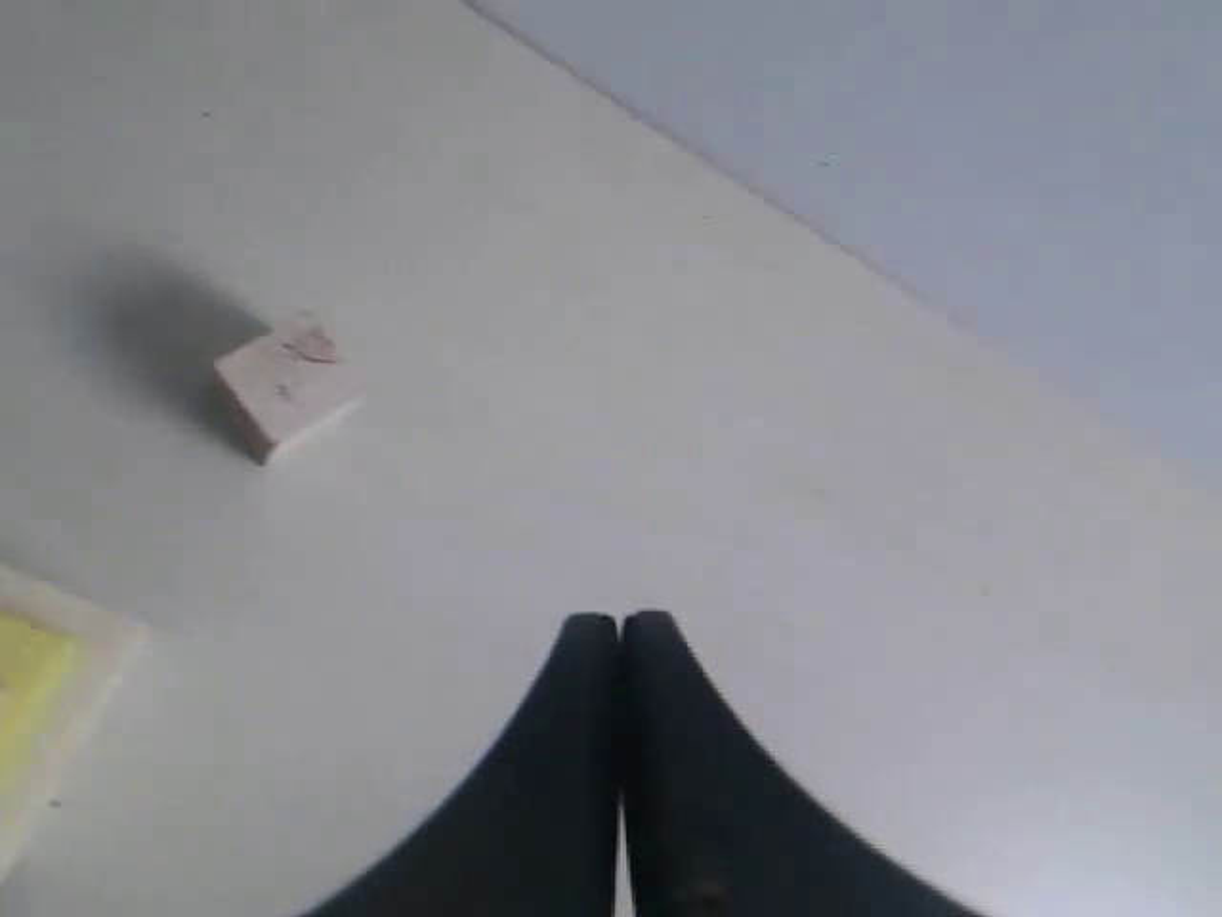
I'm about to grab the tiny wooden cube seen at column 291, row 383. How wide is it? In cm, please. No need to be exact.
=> approx. 4cm
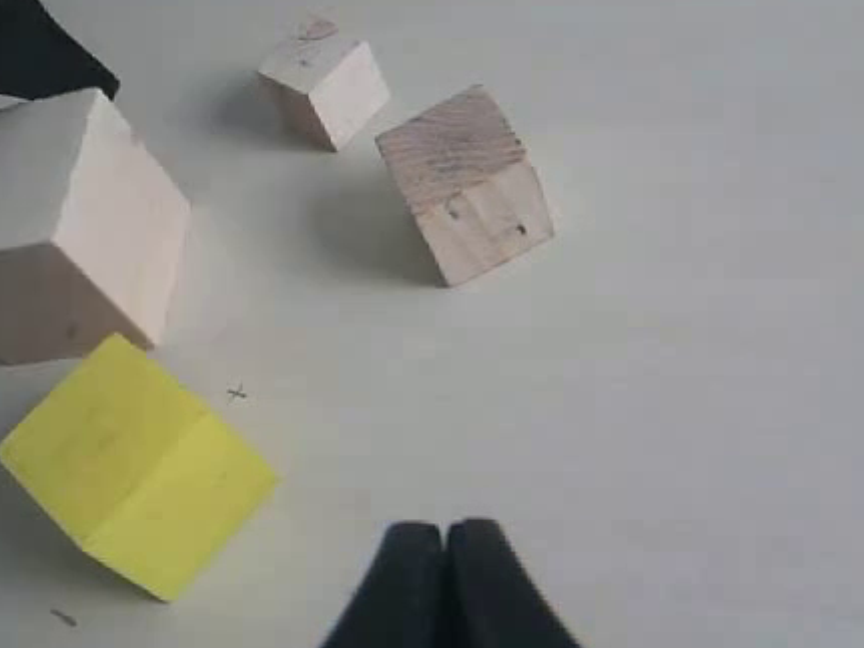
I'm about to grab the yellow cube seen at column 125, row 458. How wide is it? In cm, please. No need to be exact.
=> approx. 6cm
